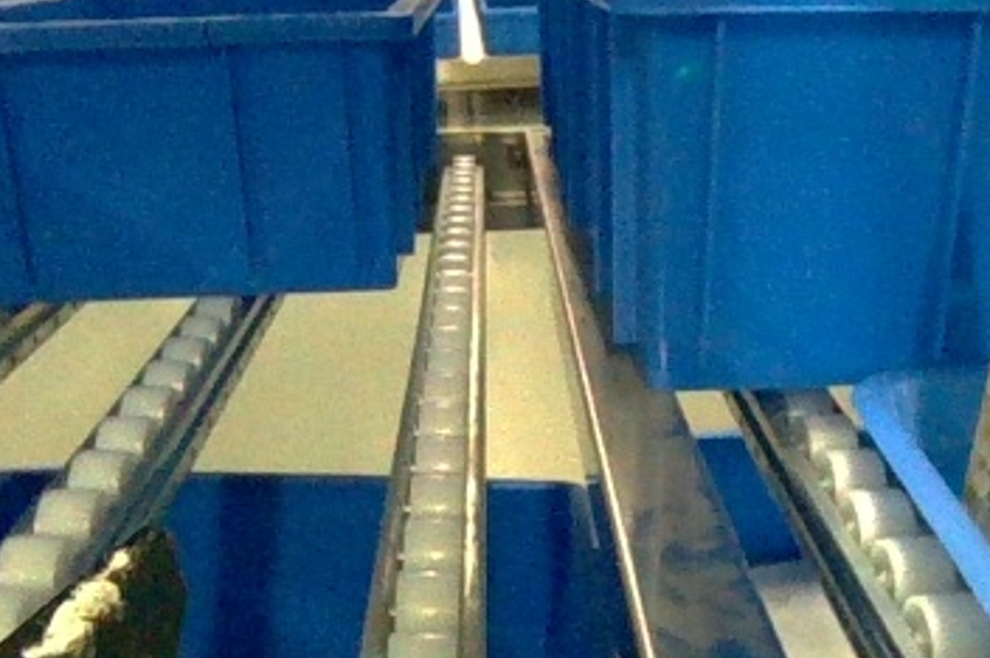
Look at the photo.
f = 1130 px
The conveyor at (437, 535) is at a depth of 41.7 centimeters.
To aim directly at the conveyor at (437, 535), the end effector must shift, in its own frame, down.
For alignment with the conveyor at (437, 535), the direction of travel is left.
